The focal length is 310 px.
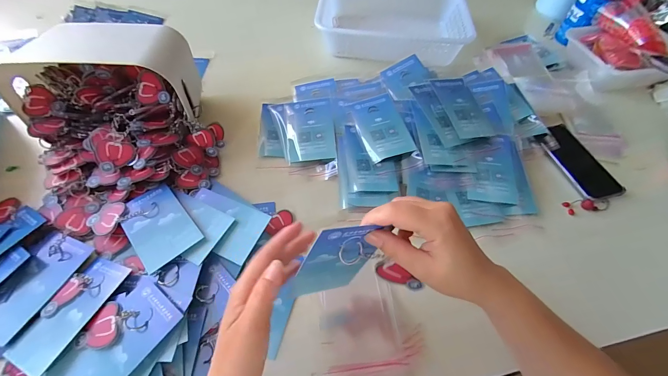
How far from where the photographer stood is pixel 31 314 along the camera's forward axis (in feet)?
1.265

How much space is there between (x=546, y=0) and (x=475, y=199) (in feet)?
2.651

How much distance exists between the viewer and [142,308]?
37.3cm

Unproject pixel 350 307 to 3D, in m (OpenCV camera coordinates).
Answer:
(0.022, 0.159, 0.413)

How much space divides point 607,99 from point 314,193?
0.678 metres

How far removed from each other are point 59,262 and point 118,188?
0.122 metres

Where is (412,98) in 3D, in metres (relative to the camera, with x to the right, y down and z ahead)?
(0.143, -0.161, 0.562)

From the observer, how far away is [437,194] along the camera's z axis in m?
0.509

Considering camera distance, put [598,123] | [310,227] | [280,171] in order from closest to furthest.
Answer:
[310,227]
[280,171]
[598,123]

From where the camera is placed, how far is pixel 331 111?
0.581 m

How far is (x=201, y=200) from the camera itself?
0.478 metres

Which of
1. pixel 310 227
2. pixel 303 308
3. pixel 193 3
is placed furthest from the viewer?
pixel 193 3

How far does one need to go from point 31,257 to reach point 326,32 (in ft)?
2.232

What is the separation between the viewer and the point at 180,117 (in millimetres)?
509

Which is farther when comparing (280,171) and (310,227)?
(280,171)

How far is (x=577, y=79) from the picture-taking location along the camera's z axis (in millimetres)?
742

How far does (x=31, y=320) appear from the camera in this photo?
15.01 inches

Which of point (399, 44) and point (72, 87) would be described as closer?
point (72, 87)

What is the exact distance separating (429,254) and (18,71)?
0.656m

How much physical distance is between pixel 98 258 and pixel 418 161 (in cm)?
50.1

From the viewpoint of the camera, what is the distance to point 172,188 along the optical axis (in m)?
0.495

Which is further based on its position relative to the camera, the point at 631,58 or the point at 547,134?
the point at 631,58

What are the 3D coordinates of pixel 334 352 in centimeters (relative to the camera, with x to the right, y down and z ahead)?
(0.0, 20.5, 38.6)
